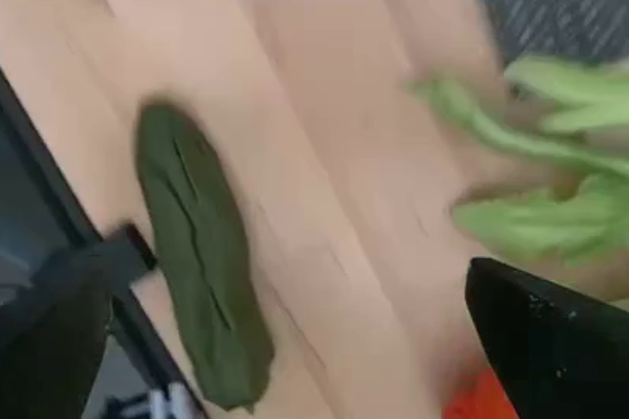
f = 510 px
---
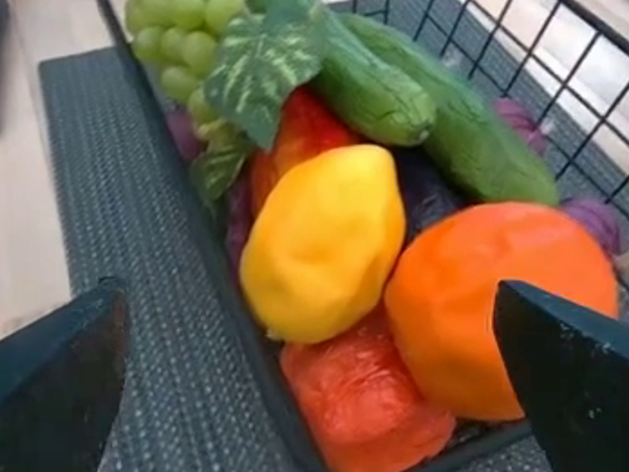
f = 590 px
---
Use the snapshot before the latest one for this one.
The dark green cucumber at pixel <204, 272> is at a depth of 200 millimeters.
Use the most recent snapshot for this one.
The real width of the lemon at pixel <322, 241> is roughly 52 millimeters.
